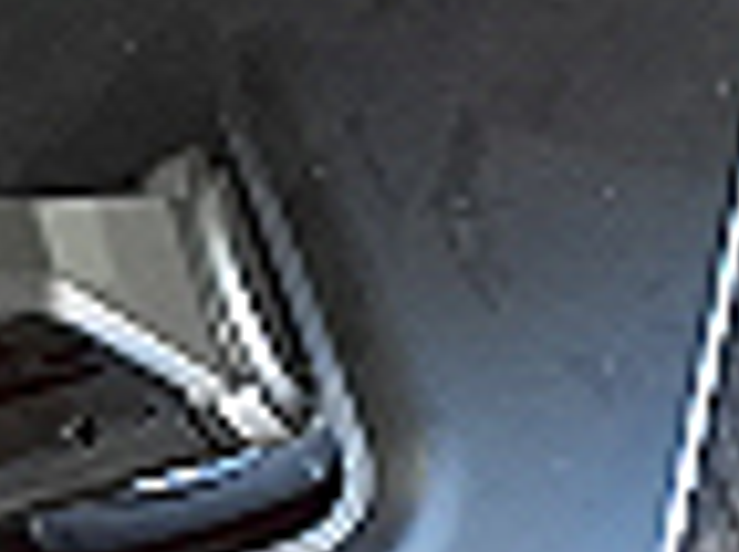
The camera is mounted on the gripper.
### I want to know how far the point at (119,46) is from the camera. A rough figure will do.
47 cm.

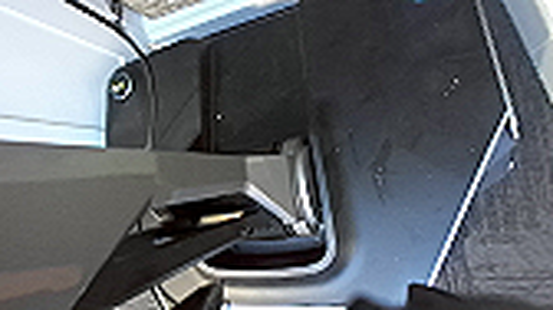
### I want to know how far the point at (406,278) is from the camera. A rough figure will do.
34 cm.

